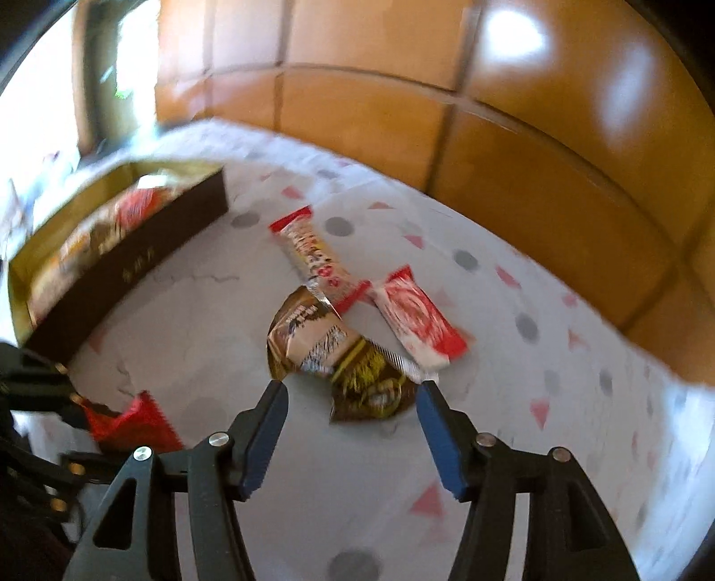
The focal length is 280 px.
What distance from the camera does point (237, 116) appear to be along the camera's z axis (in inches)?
21.67

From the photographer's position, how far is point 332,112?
0.40 metres

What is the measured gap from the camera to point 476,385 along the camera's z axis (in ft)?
0.64

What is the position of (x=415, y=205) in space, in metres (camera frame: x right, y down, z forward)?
(0.086, -0.141, 0.341)

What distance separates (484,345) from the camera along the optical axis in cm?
22.0

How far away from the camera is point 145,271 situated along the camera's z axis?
7.93 inches

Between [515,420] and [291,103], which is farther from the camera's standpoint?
[291,103]

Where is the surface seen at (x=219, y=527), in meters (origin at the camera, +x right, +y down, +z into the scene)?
(-0.028, 0.046, 0.040)

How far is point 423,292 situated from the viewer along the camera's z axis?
0.735 feet

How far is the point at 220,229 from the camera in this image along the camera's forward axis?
259mm

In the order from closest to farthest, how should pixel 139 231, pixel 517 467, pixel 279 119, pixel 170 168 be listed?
pixel 517 467
pixel 139 231
pixel 170 168
pixel 279 119

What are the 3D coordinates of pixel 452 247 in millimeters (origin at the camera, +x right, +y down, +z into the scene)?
(117, -74, 296)

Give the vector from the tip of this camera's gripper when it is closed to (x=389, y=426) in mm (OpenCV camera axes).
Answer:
(24, 40, 41)

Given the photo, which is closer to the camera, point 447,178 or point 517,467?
point 517,467

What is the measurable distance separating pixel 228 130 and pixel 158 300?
53.8cm

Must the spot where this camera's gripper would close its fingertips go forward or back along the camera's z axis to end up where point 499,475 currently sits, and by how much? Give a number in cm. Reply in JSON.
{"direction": "back", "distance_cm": 7.3}

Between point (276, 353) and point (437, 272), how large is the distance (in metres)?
0.18

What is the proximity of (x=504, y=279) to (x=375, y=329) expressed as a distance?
0.17 meters

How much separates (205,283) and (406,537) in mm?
247

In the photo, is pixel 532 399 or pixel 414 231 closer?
pixel 532 399

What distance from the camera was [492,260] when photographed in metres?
0.30

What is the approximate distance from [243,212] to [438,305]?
0.23m

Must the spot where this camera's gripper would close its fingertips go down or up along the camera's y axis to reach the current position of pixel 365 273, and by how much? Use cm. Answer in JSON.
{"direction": "up", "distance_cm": 7.1}

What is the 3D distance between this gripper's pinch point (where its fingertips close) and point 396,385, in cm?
4.8

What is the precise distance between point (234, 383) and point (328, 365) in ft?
0.23

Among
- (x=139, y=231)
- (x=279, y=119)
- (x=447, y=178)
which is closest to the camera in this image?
(x=139, y=231)

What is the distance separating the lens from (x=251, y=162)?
1.207 feet
